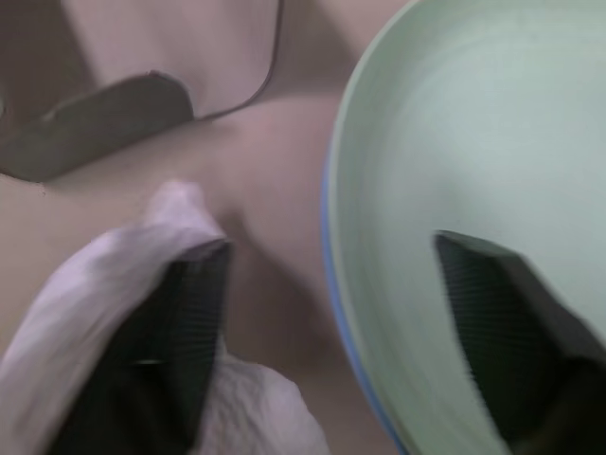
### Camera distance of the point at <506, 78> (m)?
about 0.142 m

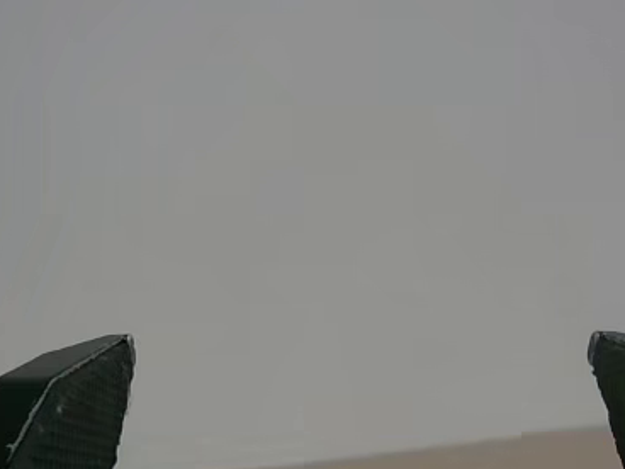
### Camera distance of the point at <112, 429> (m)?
about 0.093 m

